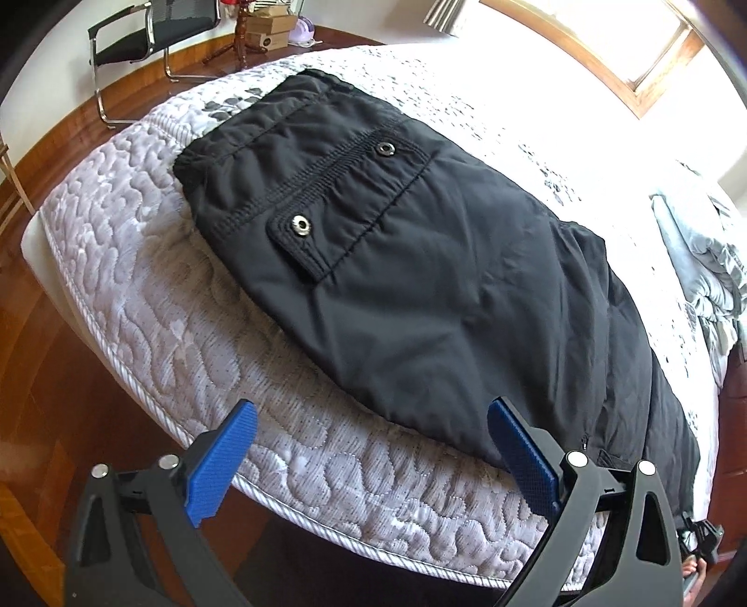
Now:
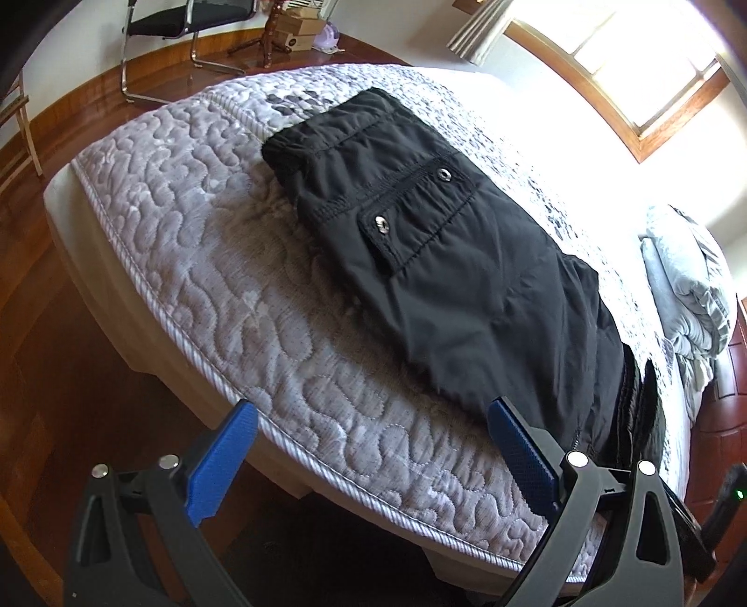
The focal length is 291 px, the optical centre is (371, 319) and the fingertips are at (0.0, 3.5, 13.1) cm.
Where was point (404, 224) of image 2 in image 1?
[333, 217]
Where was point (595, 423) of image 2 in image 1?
[608, 423]
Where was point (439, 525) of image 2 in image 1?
[412, 554]
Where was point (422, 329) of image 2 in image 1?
[356, 346]
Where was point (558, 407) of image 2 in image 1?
[556, 416]
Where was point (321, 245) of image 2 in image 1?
[225, 264]
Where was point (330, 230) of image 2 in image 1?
[231, 246]
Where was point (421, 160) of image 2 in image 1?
[357, 137]
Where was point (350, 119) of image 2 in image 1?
[269, 110]
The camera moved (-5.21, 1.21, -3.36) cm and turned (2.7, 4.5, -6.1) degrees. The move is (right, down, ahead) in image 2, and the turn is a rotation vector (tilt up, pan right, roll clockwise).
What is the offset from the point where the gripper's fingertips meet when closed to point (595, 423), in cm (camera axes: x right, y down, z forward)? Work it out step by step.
In image 1: (608, 423)
Lens distortion: too large to triangulate
Estimated depth ~ 21.9 cm
Right of the camera ~ 23.0 cm
Down from the camera ~ 10.7 cm
From the fingertips = (right, down, depth) - fingertips = (23.0, 10.7, 21.9) - (0.0, 3.5, 13.1) = (23.0, 7.2, 8.8) cm
Between the fingers? no
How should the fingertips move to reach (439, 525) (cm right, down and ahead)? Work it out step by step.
In image 1: (412, 554)
Lens distortion: too large to triangulate
Estimated depth ~ 17.2 cm
Right of the camera ~ 5.0 cm
Down from the camera ~ 15.3 cm
From the fingertips = (right, down, depth) - fingertips = (5.0, 15.3, 17.2) - (0.0, 3.5, 13.1) = (5.0, 11.8, 4.1) cm
Between the fingers? no
